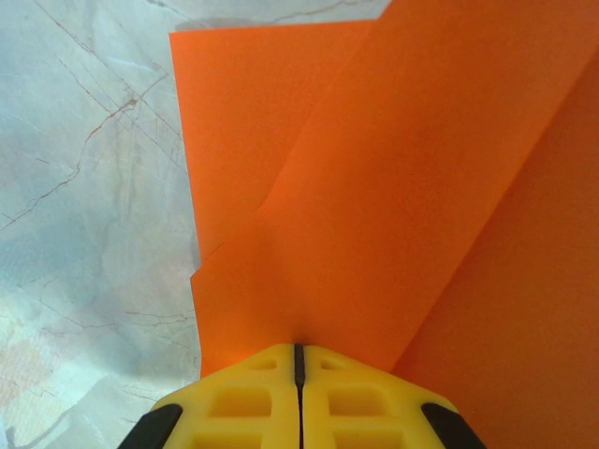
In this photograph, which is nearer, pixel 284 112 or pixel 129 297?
pixel 284 112

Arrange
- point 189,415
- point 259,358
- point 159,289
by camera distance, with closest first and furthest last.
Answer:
point 189,415 < point 259,358 < point 159,289

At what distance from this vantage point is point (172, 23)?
0.07 meters

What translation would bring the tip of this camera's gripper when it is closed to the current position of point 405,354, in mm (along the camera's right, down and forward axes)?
(22, -8, -17)

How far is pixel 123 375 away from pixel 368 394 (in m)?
0.12

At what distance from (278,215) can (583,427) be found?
7.0 cm

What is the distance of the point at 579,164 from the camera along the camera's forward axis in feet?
0.17

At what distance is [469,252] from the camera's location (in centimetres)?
6.3

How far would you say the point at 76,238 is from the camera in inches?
4.97

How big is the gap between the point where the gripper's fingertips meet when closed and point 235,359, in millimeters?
22

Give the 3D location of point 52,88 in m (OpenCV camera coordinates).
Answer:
(-0.068, -0.038, 0.102)

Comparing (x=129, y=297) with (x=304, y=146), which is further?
(x=129, y=297)

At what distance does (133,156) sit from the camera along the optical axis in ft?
0.32

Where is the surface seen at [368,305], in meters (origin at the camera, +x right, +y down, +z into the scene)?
(0.015, 0.016, 0.076)

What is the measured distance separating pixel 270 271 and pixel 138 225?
0.05 meters

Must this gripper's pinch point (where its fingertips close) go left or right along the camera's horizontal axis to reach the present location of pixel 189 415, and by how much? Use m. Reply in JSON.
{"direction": "left", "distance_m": 0.019}

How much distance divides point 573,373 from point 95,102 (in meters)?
0.12

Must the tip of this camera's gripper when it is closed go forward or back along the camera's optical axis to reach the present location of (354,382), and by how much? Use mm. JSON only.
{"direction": "back", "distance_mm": 22}

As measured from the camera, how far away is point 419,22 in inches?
2.10

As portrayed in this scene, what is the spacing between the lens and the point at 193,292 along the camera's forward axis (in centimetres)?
10.2

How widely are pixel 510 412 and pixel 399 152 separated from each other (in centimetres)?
5.5

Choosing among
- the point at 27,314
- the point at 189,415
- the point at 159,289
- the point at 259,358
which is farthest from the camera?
the point at 27,314

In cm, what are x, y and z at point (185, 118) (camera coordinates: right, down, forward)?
(-2.4, -2.4, 8.2)

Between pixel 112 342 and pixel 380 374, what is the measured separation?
11.4cm

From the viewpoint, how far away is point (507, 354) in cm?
6.6

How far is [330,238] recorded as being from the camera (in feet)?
0.24

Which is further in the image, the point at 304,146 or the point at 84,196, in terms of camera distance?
the point at 84,196
